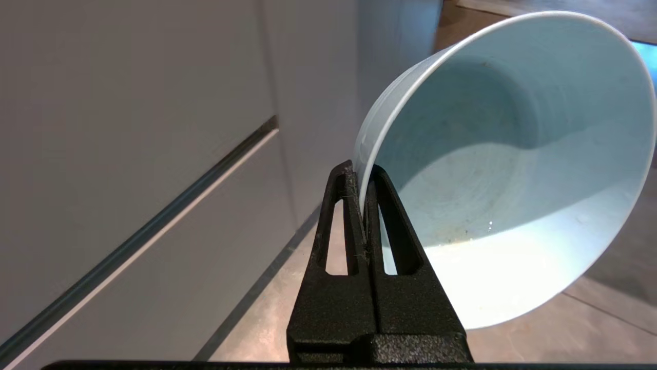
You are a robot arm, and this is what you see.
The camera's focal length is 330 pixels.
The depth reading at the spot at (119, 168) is 353 mm.
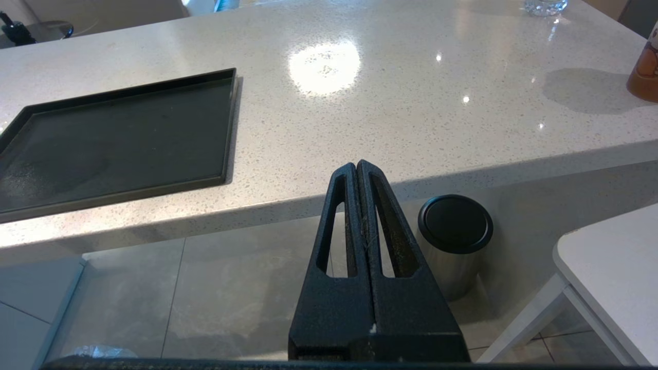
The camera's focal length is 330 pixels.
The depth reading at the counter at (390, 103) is 453 mm.
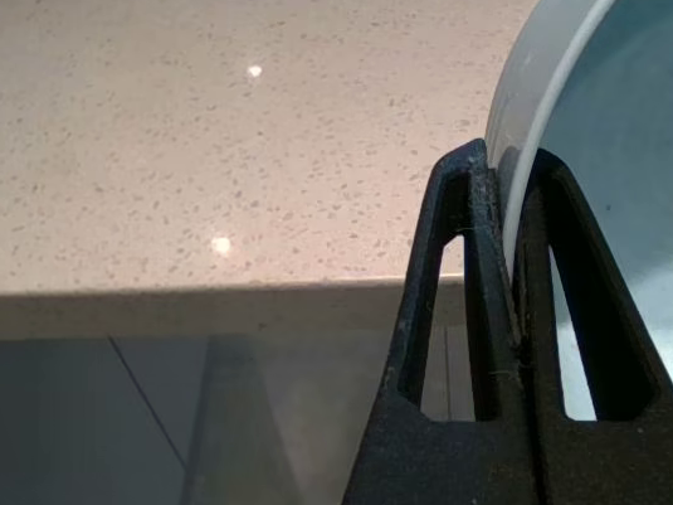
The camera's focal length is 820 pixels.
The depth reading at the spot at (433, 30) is 465 mm.
